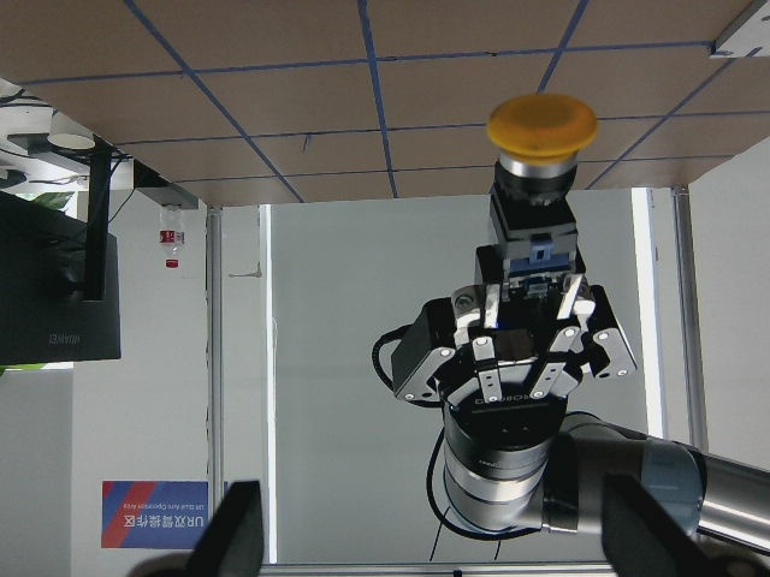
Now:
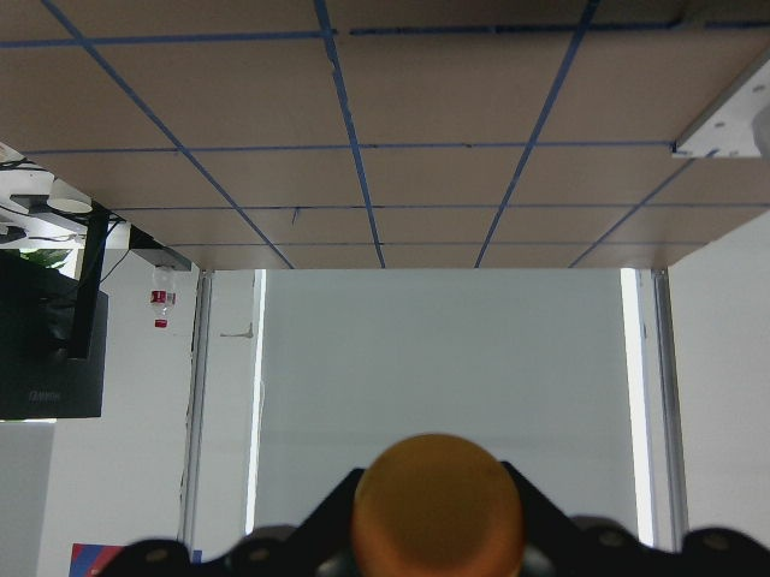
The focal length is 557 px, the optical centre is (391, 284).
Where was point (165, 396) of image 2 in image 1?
[179, 337]
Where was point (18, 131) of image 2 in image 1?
[13, 58]
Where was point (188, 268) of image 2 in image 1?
[195, 206]
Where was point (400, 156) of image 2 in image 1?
[419, 70]
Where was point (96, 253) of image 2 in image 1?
[102, 192]
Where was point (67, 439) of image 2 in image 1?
[87, 384]
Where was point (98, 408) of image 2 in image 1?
[117, 349]
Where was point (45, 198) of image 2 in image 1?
[44, 136]
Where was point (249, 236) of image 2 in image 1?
[258, 167]
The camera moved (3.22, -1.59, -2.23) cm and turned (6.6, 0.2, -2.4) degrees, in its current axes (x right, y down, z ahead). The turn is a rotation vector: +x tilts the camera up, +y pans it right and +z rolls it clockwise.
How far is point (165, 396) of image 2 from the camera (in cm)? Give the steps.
In image 1: (179, 337)
Lens distortion: small
Without the rotation = (179, 337) rotated by (-6.6, -0.2, 2.4) degrees = (170, 394)
Shift in x = 170 - 165 = 5 px, too small to triangulate
Depth by eye: about 260.9 cm
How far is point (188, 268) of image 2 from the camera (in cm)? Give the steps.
In image 1: (195, 206)
Lens distortion: small
Without the rotation = (195, 206) rotated by (-6.6, -0.2, 2.4) degrees = (197, 263)
Shift in x = 197 - 188 = 9 px, too small to triangulate
Depth by eye: about 149.4 cm
